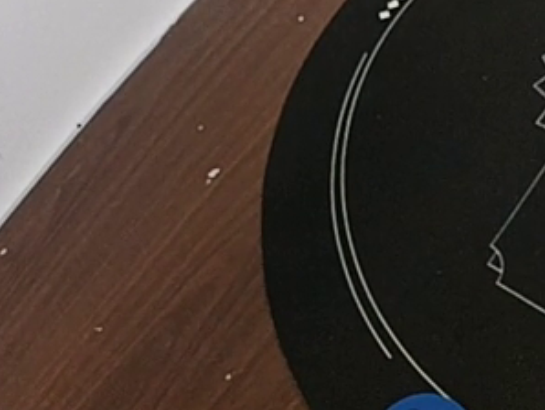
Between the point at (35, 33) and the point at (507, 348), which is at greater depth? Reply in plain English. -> Comparing how far the point at (35, 33) and the point at (507, 348) are from the camera, the farther is the point at (35, 33).
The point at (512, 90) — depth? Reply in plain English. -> The camera's distance to the point at (512, 90) comes out to 31.8 cm.
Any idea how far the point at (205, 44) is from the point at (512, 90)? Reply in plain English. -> Measured in 3D, the distance from the point at (205, 44) to the point at (512, 90) is 26.5 cm.
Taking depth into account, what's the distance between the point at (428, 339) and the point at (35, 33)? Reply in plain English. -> Going straight from the point at (428, 339) to the point at (35, 33) covers 40.3 cm.
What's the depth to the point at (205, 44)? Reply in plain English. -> The point at (205, 44) is at a depth of 49.1 cm.
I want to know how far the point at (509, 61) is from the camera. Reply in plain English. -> The z-distance from the camera to the point at (509, 61) is 32.9 cm.
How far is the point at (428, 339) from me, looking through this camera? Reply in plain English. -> The point at (428, 339) lies at roughly 27.4 cm from the camera.
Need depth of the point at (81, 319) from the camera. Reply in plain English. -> The point at (81, 319) has a depth from the camera of 39.8 cm.
